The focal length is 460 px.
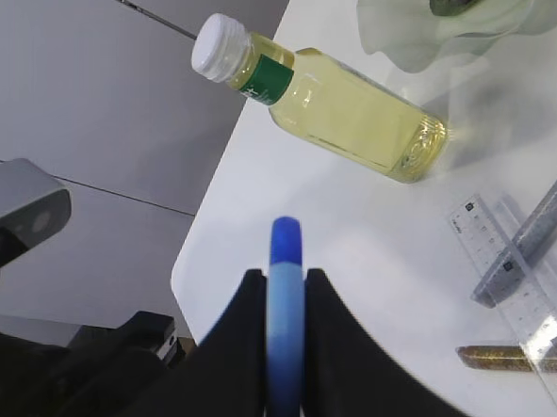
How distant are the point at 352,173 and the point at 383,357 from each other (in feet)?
1.292

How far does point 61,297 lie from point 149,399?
1221 mm

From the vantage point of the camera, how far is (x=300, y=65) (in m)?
0.310

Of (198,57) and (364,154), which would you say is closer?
(198,57)

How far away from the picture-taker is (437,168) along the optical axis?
0.375m

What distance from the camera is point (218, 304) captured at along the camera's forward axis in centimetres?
62.6

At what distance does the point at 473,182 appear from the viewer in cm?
34.3

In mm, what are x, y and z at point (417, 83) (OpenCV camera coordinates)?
(129, -116, 421)

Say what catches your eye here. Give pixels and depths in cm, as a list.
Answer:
- pale green plate [426,24]: 41.6 cm

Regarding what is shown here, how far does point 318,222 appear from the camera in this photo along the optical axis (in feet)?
1.608

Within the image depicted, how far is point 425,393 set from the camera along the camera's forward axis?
69 mm

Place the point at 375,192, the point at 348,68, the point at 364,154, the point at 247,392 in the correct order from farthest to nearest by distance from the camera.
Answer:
the point at 375,192, the point at 364,154, the point at 348,68, the point at 247,392

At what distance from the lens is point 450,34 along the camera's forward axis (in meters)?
0.400

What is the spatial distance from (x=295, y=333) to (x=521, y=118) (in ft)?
0.999

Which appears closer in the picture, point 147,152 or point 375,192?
point 375,192

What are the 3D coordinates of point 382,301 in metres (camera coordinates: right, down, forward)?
(0.086, 0.077, 0.388)

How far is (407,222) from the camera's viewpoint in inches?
15.21

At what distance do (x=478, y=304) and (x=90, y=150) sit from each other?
0.868 metres
